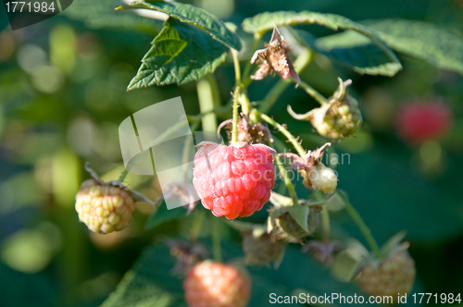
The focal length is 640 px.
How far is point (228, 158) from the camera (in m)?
0.140
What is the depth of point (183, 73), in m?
0.148
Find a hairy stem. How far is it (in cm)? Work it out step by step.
Pixel: (360, 225)
Edges: (338, 191), (379, 254)
Span in pixels = √((379 − 338)² + (254 − 191)²) = 75 px
Real span ≈ 2.1 cm
Depth = focal length × real span / span in pixels = 640 × 2.1 / 75 = 17.9 cm
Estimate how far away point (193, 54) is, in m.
0.153
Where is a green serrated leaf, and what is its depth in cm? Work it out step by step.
Pixel: (326, 22)
Edges: (246, 18), (394, 54)
Span in pixels = √((394 − 246)² + (54 − 18)²) = 152 px
Real span ≈ 3.8 cm
Depth = focal length × real span / span in pixels = 640 × 3.8 / 152 = 16.0 cm
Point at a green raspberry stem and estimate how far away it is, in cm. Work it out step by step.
Pixel: (236, 95)
Edges: (234, 141), (236, 51)
Span in pixels = √((236 − 234)² + (141 − 51)²) = 90 px
Real span ≈ 2.0 cm
Depth = focal length × real span / span in pixels = 640 × 2.0 / 90 = 14.2 cm
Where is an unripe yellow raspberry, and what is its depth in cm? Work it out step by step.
Pixel: (104, 206)
Edges: (76, 195), (131, 216)
Span in pixels = √((131 − 76)² + (216 − 195)²) = 59 px
Real span ≈ 1.4 cm
Depth = focal length × real span / span in pixels = 640 × 1.4 / 59 = 15.2 cm
